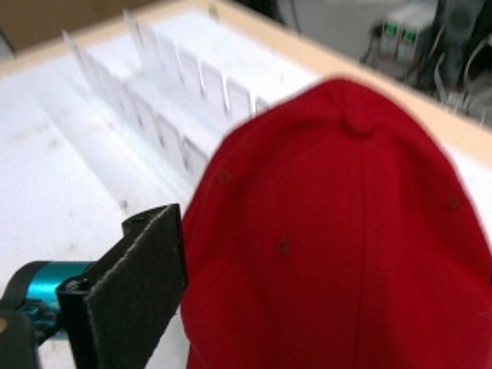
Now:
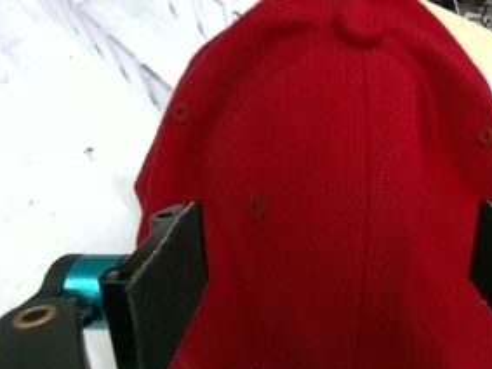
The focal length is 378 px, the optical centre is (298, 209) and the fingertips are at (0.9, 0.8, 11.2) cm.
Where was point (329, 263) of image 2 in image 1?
[336, 290]
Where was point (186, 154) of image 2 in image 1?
[227, 209]
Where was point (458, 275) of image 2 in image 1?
[431, 307]
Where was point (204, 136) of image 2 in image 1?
[243, 197]
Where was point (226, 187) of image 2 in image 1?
[260, 234]
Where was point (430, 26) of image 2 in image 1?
[408, 124]
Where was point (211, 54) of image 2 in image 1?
[250, 137]
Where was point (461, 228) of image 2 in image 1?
[434, 270]
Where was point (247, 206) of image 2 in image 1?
[276, 246]
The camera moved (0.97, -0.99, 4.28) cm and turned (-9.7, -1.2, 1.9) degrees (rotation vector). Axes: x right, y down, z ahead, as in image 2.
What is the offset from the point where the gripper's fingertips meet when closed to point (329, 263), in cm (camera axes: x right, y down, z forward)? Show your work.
Same point in image 1: (336, 290)
Lens distortion: small
Without the rotation = (336, 290) rotated by (9.7, 1.2, -1.9) degrees = (345, 224)
Disparity in y = 224 - 263 = -39 px
Pixels from centre = 224 - 209 = 15 px
Depth = (focal length * move down - pixels from centre * move ahead) / disparity = (378 * (-0.99) - 15 * 4.28) / (-39) = (-374.22 - 64.2) / (-39) = -438.42 / (-39) = 11.2 cm
Right of the camera = (x - centre x) * depth / focal length = (329 - 298) * 11.2 / 378 = 0.9 cm
Down from the camera = (y - centre y) * depth / focal length = (263 - 209) * 11.2 / 378 = 1.6 cm
From the fingertips = (right, down, depth) - fingertips = (0.9, 1.6, 11.2) - (0.9, 0.8, 11.2) = (0.0, 0.8, 0.0) cm
Is that point where the fingertips would close? yes
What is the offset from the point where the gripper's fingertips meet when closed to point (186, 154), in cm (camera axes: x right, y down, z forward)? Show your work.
Same point in image 1: (227, 209)
Lens distortion: small
Without the rotation = (227, 209) rotated by (9.7, 1.2, -1.9) degrees = (233, 147)
Disparity in x = 233 - 186 = 47 px
Pixels from centre = 233 - 298 = -65 px
Depth = (focal length * move right - pixels from centre * move ahead) / disparity = (378 * 0.97 - (-65) * 4.28) / 47 = (366.66 - (-278.2)) / 47 = 644.86 / 47 = 13.7 cm
Right of the camera = (x - centre x) * depth / focal length = (186 - 298) * 13.7 / 378 = -4.1 cm
Down from the camera = (y - centre y) * depth / focal length = (154 - 209) * 13.7 / 378 = -2.0 cm
From the fingertips = (right, down, depth) - fingertips = (-4.1, -2.0, 13.7) - (0.9, 0.8, 11.2) = (-5.0, -2.8, 2.5) cm
Is that point where the fingertips would close? no
